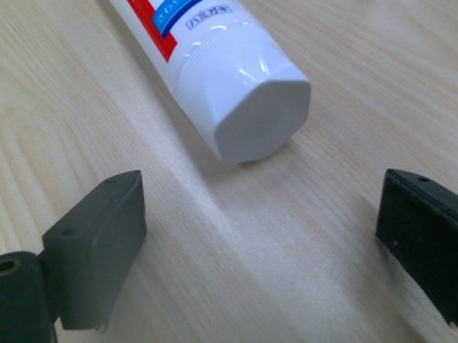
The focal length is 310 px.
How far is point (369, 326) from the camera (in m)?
0.090
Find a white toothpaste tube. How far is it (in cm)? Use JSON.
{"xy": [239, 87], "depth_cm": 8.4}
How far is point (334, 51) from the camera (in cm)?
14.5
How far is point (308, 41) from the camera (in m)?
0.149
